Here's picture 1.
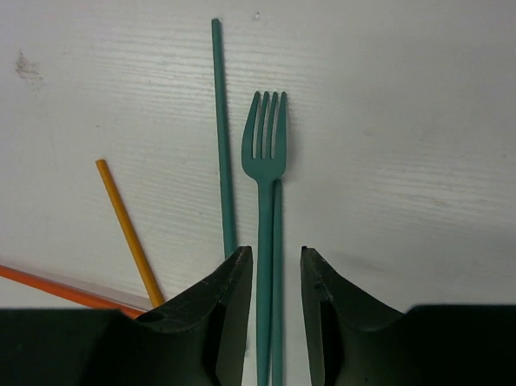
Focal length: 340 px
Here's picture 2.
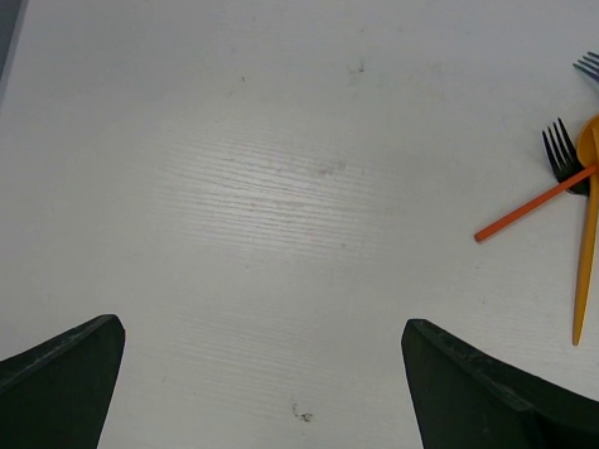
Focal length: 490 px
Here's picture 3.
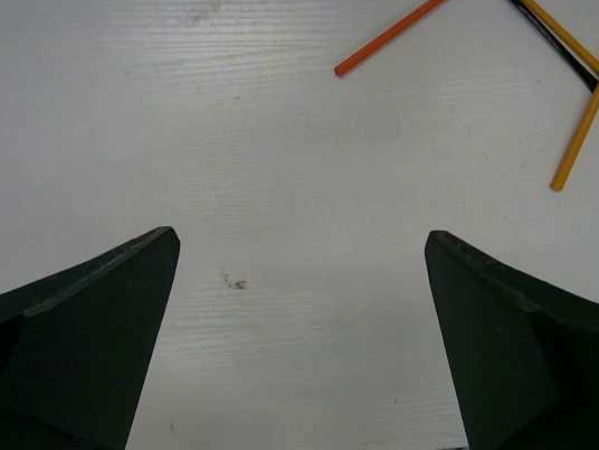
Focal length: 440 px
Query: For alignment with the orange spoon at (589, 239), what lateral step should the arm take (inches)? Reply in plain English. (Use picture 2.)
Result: Approximately 9.3 inches to the right.
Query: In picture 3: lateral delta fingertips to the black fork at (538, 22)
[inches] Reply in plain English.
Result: Maybe 6.2 inches to the right.
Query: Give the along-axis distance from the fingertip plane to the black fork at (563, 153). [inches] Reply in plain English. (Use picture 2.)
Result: Approximately 8.9 inches.
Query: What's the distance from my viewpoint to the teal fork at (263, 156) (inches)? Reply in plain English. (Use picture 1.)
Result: The camera is 7.1 inches from the teal fork at (263, 156).
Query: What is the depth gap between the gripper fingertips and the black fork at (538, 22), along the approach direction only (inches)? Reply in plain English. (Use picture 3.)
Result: Approximately 7.7 inches.
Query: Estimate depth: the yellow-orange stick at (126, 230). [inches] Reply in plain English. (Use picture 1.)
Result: The yellow-orange stick at (126, 230) sits about 7.8 inches away.
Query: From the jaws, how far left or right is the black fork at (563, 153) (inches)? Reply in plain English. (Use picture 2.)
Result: Just about 8.7 inches to the right.
